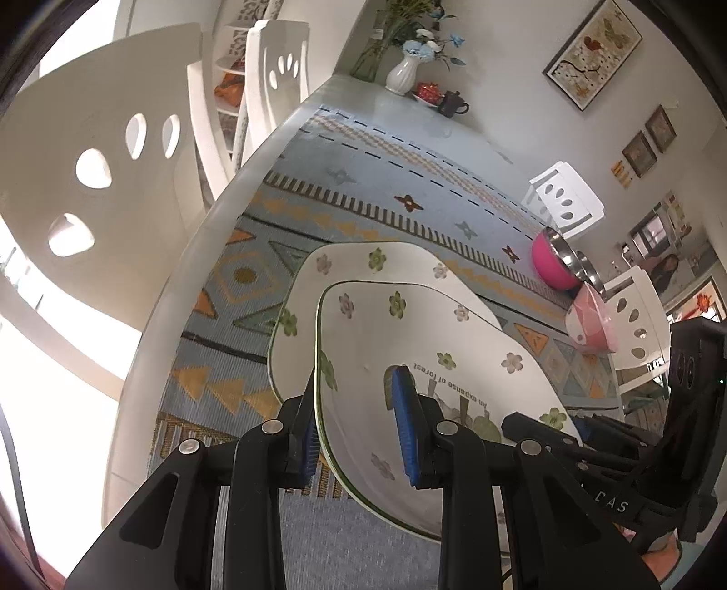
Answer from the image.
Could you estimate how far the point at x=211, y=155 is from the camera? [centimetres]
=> About 30.4 centimetres
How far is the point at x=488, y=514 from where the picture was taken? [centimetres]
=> About 4.4 centimetres
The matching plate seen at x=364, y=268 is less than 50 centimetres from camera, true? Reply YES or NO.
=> YES
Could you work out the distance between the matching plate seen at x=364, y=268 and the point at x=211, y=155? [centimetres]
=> About 29.2 centimetres
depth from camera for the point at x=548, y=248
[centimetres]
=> About 35.6 centimetres
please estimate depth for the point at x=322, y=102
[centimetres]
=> About 44.3 centimetres
